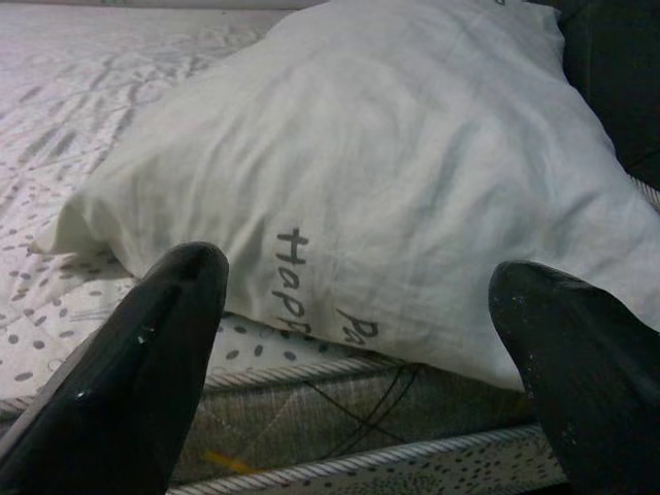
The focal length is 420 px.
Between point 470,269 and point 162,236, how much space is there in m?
0.18

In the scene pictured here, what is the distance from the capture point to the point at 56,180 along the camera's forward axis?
419 mm

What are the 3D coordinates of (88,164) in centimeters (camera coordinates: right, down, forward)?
(-26.3, -8.9, 45.0)

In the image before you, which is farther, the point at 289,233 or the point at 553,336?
the point at 289,233

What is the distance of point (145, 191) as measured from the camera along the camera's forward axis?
0.25m

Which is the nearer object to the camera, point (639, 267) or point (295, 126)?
point (639, 267)

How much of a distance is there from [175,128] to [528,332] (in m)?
0.23

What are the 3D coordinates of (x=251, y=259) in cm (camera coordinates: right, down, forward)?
(-4.5, 0.6, 22.9)

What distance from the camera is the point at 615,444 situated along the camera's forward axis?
2.43 inches

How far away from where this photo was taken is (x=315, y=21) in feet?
1.01

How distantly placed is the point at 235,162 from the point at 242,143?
0.43 inches

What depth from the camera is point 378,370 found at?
266mm

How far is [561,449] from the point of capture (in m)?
0.07

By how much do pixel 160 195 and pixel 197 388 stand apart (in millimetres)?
188

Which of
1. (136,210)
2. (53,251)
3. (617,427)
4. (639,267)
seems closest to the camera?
(617,427)

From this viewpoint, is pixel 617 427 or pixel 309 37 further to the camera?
pixel 309 37

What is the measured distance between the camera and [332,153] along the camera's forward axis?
0.681ft

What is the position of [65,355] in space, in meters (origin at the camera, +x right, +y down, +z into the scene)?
(-0.162, 0.065, 0.255)

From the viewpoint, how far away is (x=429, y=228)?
0.605 ft

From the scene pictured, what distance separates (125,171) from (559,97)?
0.810 feet

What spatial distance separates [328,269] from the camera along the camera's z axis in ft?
0.68

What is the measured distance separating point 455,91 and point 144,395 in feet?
0.67

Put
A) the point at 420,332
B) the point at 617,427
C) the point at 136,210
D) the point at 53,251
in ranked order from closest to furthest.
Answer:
the point at 617,427, the point at 420,332, the point at 136,210, the point at 53,251
